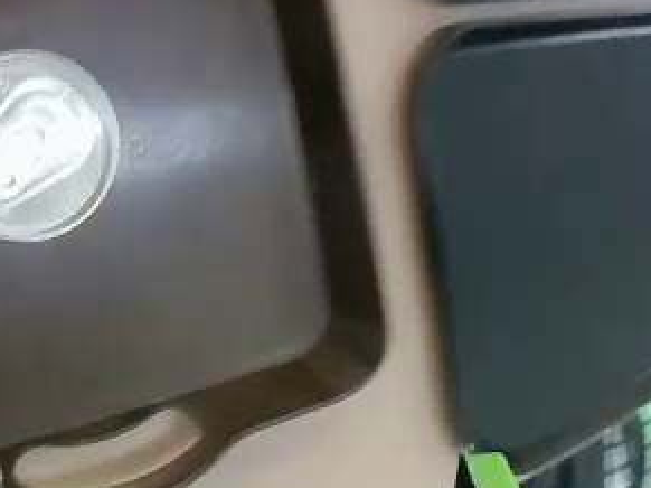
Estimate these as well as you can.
Question: Is the surface at 602,388 located more distant from the camera compared to the can near 25,146?
(A) No (B) Yes
Answer: (B)

Question: Relative to the camera, is the surface at 14,404 farther off than the surface at 638,45?
(A) Yes (B) No
Answer: (B)

Question: depth from camera for the surface at 327,462
(A) 206 millimeters (B) 415 millimeters
Answer: (B)

Question: Need depth of the surface at 14,265 from the camera.
(A) 323 millimeters (B) 204 millimeters (C) 511 millimeters
Answer: (A)

Question: Give the depth of the surface at 63,321 relative to the camera.
(A) 160 millimeters (B) 336 millimeters
Answer: (B)

Question: please estimate depth for the surface at 647,448
(A) 556 millimeters (B) 380 millimeters (C) 814 millimeters
Answer: (C)

